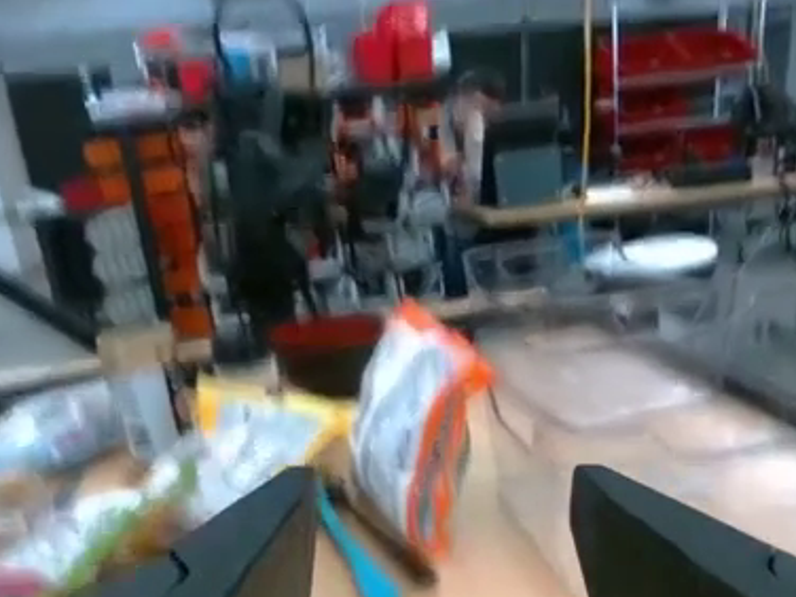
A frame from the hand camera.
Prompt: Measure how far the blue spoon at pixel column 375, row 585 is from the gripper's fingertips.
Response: approximately 0.288 metres

